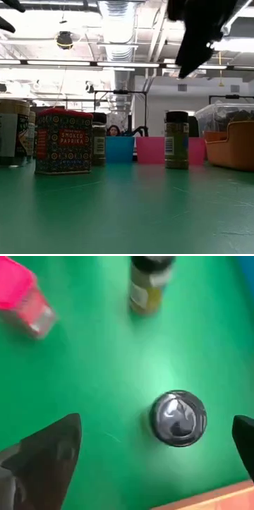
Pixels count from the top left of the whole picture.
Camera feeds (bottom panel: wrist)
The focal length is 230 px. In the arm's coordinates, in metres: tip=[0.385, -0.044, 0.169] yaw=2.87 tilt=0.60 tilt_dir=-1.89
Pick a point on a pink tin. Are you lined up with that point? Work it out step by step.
Pink tin: at (4, 288)
Spot straight below the gripper: (140, 433)
Gap right in the image ≈ -0.133 m
Gap up in the image ≈ 0.129 m
Image right, in the arm's axes = (cos(yaw), sin(yaw)) = (cos(2.87), sin(2.87)) = (-0.963, 0.268)
Image up, in the arm's axes = (-sin(yaw), cos(yaw)) = (-0.268, -0.963)
Move = gap right × image right + gap up × image up = -0.133 × (-0.963, 0.268) + 0.129 × (-0.268, -0.963) = (0.094, -0.160) m
New position = tip + move = (0.385, -0.044) + (0.094, -0.160) = (0.479, -0.204) m
Distance to move = √(0.094² + (-0.160)²) = 0.186 m
Lined up (within 0.02 m)? 0.186 ≥ 0.02, so no
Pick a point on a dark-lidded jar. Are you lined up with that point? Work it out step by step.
Dark-lidded jar: at (177, 418)
Spot straight below the gripper: (140, 433)
Gap right in the image ≈ 0.022 m
Gap up in the image ≈ 0.008 m
Image right, in the arm's axes = (cos(yaw), sin(yaw)) = (cos(2.87), sin(2.87)) = (-0.963, 0.268)
Image up, in the arm's axes = (-sin(yaw), cos(yaw)) = (-0.268, -0.963)
Move = gap right × image right + gap up × image up = 0.022 × (-0.963, 0.268) + 0.008 × (-0.268, -0.963) = (-0.023, -0.002) m
New position = tip + move = (0.385, -0.044) + (-0.023, -0.002) = (0.362, -0.046) m
Distance to move = √((-0.023)² + (-0.002)²) = 0.023 m
Lined up (within 0.02 m)? 0.023 ≥ 0.02, so no
